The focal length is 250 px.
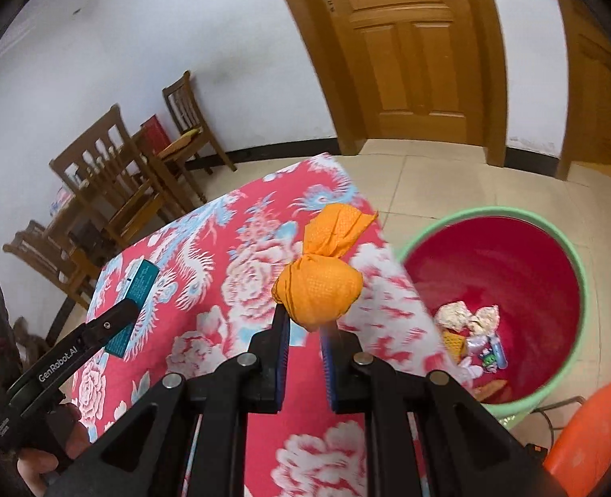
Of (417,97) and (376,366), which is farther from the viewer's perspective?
(417,97)

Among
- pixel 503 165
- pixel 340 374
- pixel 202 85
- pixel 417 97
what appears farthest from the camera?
pixel 202 85

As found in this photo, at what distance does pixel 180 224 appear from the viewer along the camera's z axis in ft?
1.412

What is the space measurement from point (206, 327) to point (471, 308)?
440mm

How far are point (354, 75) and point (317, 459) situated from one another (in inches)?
63.77

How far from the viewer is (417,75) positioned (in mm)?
1020

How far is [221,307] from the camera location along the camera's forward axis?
10.32 inches

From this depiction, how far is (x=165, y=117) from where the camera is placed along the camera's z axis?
1.771 metres

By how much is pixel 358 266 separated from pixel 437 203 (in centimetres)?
94.0

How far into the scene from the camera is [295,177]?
393mm

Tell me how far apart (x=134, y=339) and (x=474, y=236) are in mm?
492

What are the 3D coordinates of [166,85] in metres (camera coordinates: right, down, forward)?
(-1.167, -1.371, 1.498)

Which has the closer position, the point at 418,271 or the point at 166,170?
the point at 418,271

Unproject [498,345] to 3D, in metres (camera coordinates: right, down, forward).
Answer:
(0.350, 0.175, 0.320)

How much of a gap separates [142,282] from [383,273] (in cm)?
22.0

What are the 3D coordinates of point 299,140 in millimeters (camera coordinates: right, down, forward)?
(-43, -721, 1554)

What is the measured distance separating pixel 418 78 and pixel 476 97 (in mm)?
349

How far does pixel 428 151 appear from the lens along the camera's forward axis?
1231mm

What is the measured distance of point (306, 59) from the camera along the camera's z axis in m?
1.057

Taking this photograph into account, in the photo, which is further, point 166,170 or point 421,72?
point 166,170

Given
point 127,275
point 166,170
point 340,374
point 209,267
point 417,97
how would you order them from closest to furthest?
point 340,374 < point 209,267 < point 127,275 < point 417,97 < point 166,170

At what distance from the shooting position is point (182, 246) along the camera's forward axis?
376mm

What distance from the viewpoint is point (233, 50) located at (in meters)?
1.136
